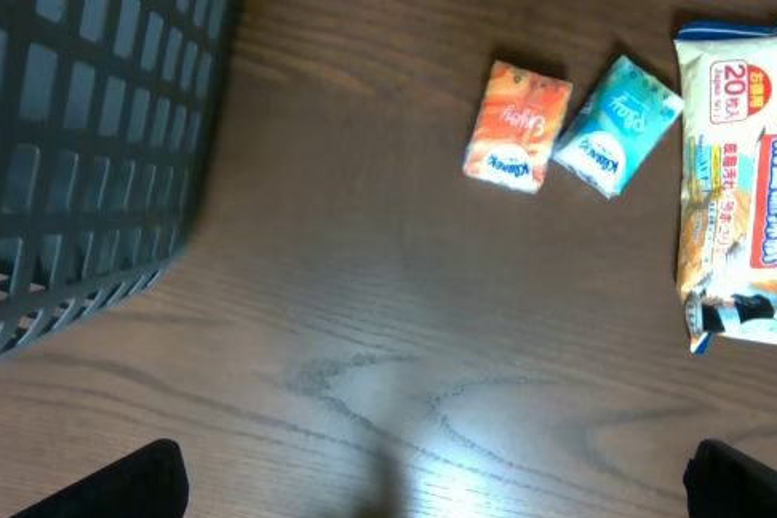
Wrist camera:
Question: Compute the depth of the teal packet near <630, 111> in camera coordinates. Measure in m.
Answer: 0.325 m

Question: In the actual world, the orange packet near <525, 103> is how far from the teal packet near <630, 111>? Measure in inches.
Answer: 2.6 in

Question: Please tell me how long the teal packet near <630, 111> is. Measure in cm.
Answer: 7.6 cm

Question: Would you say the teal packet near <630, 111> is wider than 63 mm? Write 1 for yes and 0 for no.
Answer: 0

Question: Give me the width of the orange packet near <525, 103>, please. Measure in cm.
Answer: 5.0 cm

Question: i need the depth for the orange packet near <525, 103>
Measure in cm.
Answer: 33.0 cm

